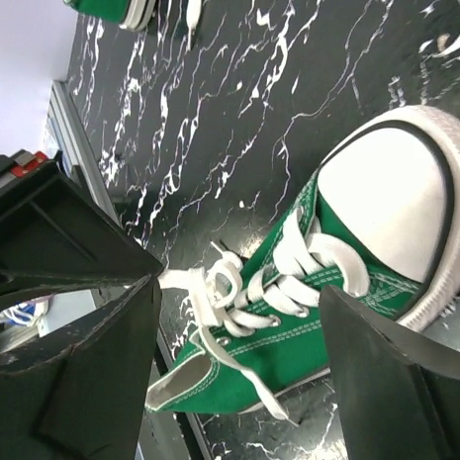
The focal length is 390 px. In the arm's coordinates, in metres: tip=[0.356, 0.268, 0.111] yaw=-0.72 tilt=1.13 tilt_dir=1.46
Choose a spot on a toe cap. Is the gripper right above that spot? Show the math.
Toe cap: at (395, 198)
Going straight down, the gripper lands at: (325, 279)
Offset right in the image: about 0.033 m
Offset up in the image: about 0.037 m
Image right, in the arm's axes = (cos(yaw), sin(yaw)) = (cos(-0.72), sin(-0.72)) = (0.752, -0.659)
Image up, in the arm's axes = (-sin(yaw), cos(yaw)) = (0.659, 0.752)
Move = offset right * image right + offset up * image up = 0.033 * (0.752, -0.659) + 0.037 * (0.659, 0.752) = (0.049, 0.006) m
Goal = tip + move = (0.356, 0.268) + (0.049, 0.006) = (0.405, 0.274) m
Length of the move = sqrt(0.049^2 + 0.006^2) = 0.049 m
Lined up (within 0.02 m)? 0.049 >= 0.02, so no
